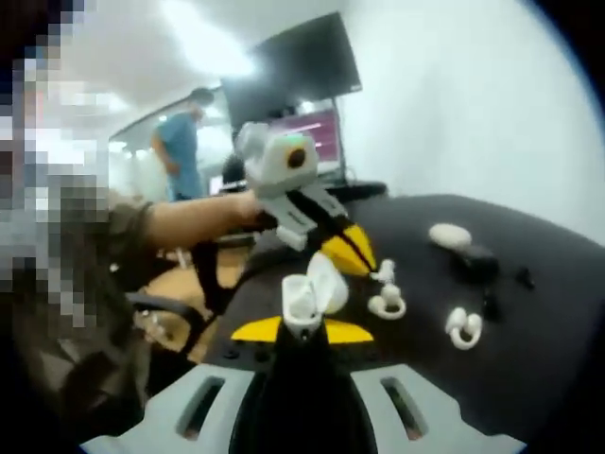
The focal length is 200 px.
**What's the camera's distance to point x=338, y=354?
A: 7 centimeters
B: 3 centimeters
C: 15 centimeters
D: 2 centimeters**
A: 7 centimeters

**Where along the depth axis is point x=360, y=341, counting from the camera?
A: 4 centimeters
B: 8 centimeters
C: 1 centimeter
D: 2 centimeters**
B: 8 centimeters

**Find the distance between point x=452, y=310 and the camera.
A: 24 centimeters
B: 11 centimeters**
B: 11 centimeters

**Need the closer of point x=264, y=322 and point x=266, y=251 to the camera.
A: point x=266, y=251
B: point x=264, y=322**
B: point x=264, y=322

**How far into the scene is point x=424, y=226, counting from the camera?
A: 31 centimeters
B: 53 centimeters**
A: 31 centimeters

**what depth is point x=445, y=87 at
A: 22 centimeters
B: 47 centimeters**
B: 47 centimeters

